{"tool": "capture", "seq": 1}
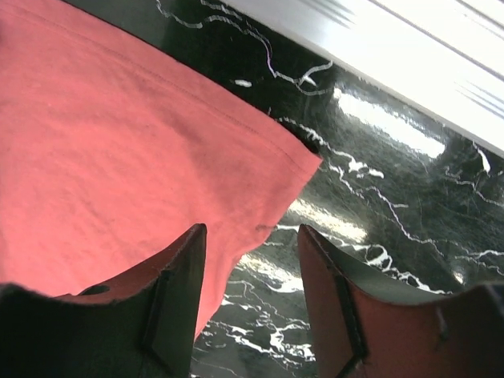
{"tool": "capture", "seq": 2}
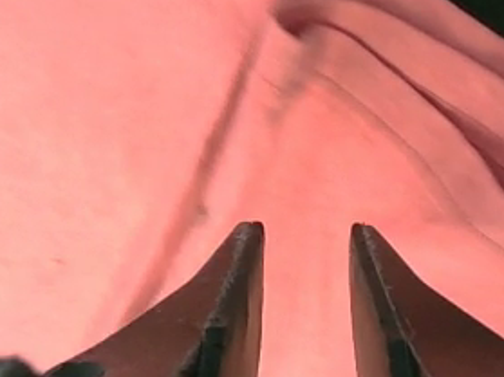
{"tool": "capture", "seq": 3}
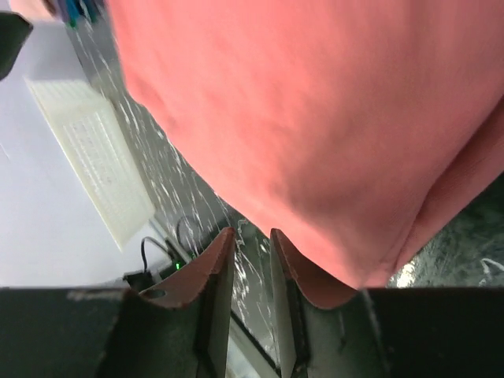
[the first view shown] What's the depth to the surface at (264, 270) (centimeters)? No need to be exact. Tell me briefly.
The surface at (264, 270) sits about 28 centimeters away.

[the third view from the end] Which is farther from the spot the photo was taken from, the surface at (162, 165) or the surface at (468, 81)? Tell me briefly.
Farther: the surface at (162, 165)

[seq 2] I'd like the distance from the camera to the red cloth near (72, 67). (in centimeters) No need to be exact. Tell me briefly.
That's 24 centimeters.

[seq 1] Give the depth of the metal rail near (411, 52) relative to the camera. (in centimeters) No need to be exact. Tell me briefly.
Looks like 18 centimeters.

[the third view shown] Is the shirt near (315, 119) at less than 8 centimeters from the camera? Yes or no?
no

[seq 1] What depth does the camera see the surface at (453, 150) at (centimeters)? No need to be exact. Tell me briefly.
Somewhere near 21 centimeters.

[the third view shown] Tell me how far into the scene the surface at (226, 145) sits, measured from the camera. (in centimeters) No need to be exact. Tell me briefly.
That's 17 centimeters.

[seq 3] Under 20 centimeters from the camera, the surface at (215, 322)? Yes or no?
yes

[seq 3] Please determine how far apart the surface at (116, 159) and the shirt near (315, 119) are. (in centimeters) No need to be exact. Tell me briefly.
That's roughly 56 centimeters.

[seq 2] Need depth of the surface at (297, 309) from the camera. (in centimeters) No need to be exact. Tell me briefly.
24 centimeters or so.

